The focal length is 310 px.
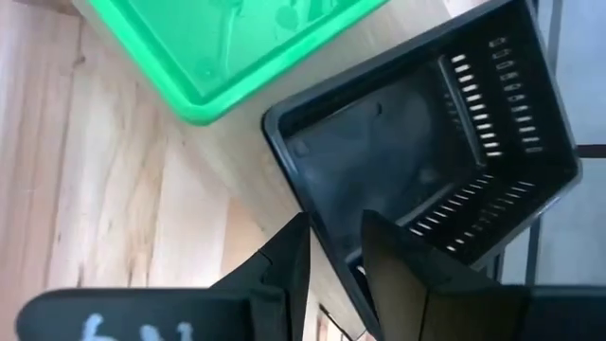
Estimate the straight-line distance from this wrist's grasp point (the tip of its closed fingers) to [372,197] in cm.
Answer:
9.8

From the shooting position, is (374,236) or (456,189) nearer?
(374,236)

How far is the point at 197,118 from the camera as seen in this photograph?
0.332ft

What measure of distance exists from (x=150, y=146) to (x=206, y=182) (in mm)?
42

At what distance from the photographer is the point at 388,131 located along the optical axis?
20.2 cm

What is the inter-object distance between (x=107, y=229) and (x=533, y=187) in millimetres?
264

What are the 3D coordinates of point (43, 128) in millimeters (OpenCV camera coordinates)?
(-151, -25, 177)

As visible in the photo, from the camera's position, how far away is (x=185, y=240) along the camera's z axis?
0.204m

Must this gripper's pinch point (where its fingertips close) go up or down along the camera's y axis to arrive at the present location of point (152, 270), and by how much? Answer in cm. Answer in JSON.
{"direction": "down", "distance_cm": 4.5}

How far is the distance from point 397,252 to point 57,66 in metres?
0.214

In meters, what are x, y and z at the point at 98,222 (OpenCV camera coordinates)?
(-0.125, 0.031, 0.187)

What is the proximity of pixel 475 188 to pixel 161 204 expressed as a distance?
0.694 feet

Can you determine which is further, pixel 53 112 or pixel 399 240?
pixel 53 112

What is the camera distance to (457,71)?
0.671 ft

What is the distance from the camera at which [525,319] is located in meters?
0.036

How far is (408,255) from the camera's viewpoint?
2.82 inches

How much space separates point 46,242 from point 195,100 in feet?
0.492

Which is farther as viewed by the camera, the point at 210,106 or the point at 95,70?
the point at 95,70

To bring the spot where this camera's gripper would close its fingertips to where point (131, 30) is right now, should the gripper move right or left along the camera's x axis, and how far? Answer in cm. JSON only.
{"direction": "left", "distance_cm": 6.4}

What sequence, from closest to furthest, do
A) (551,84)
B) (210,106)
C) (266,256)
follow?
(266,256) < (210,106) < (551,84)

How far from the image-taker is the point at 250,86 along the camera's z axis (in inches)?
4.20

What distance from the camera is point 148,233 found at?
0.197 meters

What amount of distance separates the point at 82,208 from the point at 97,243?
2.3 centimetres

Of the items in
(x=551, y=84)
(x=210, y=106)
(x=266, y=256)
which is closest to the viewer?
(x=266, y=256)

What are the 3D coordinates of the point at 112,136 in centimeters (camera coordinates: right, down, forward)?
(-11.9, -2.2, 18.9)

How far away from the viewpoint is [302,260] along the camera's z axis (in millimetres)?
78

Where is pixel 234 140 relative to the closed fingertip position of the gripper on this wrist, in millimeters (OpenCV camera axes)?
(-51, -37, 73)
